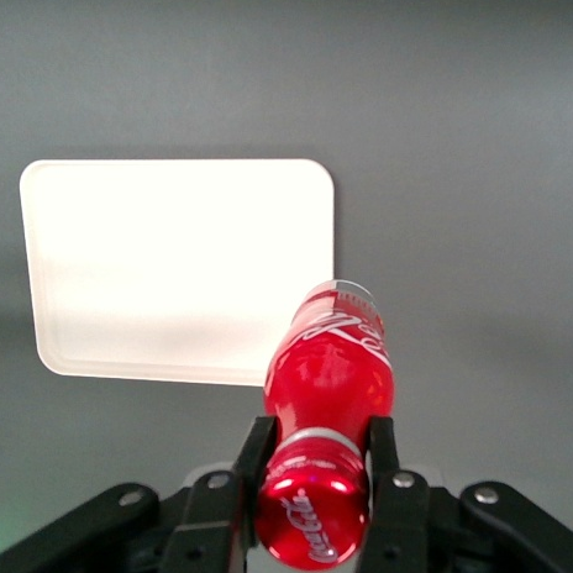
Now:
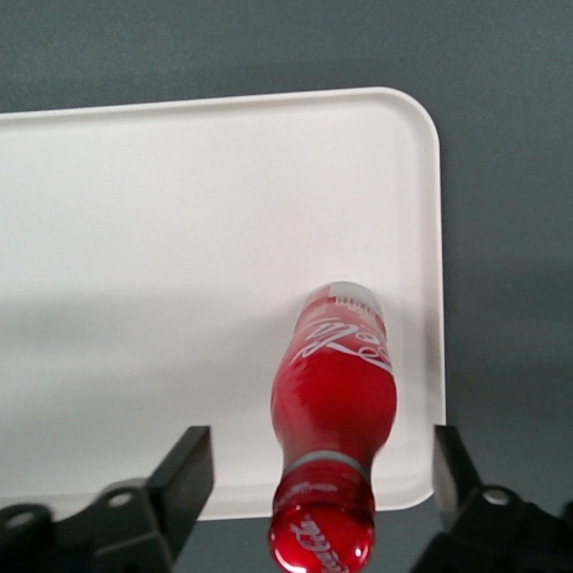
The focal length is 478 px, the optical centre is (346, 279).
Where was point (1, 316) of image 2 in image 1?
[107, 263]
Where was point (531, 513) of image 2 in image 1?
on the gripper
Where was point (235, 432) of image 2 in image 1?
[217, 338]
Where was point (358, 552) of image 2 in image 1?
moved
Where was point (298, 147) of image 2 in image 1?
[261, 190]
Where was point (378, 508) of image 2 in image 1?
hidden
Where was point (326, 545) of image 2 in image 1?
moved
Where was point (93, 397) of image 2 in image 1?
[146, 310]
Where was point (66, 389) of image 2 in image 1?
[133, 305]
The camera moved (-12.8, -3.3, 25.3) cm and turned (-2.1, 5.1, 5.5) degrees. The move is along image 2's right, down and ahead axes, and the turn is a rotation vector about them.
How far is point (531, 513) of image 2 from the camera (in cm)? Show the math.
In image 1: it moves with the camera, so can't triangulate
Depth ≈ 10.2 cm
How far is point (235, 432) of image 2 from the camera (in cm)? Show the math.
In image 1: (217, 338)
Lens distortion: small
Without the rotation = (217, 338) rotated by (2.1, -5.1, -5.5) degrees = (176, 336)
Shift in y = 336 − 432 = -96 px
Pixels from centre = 336 − 279 = 57 px
Depth = (focal length × move down − pixels from centre × move ahead) ÷ shift = (478 × (-3.3) − 57 × 25.3) ÷ (-96) = (-1577.4 − 1442.1) ÷ (-96) = -3019.5 ÷ (-96) = 31.5 cm
